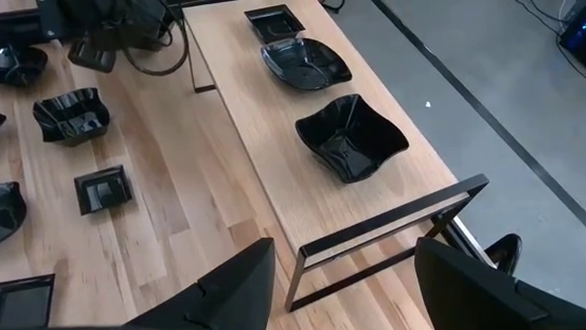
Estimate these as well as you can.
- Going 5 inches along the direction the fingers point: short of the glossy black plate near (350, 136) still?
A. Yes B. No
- A
